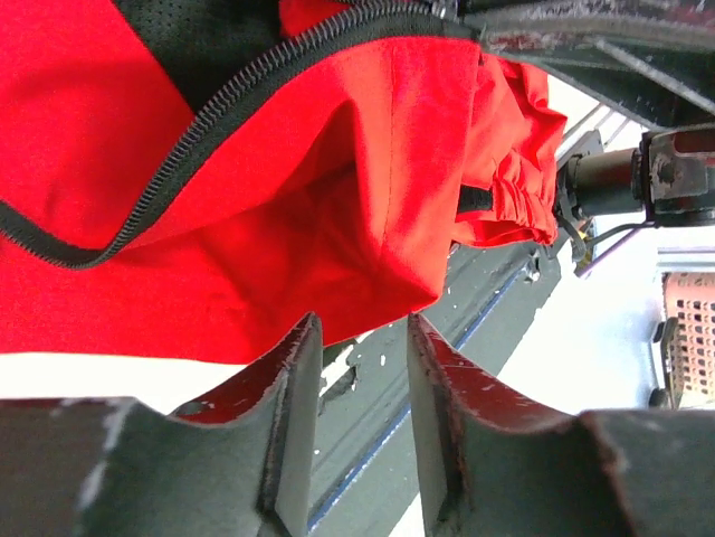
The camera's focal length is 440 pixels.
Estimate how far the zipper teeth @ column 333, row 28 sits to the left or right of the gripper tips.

The left/right gap between the gripper fingers and the zipper teeth @ column 333, row 28 measures 8mm left.

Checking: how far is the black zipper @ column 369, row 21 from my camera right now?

In camera coordinates, the black zipper @ column 369, row 21 has a depth of 101mm.

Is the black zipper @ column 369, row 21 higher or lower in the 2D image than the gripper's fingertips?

The black zipper @ column 369, row 21 is higher in the 2D image.

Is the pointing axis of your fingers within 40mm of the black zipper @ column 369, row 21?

No

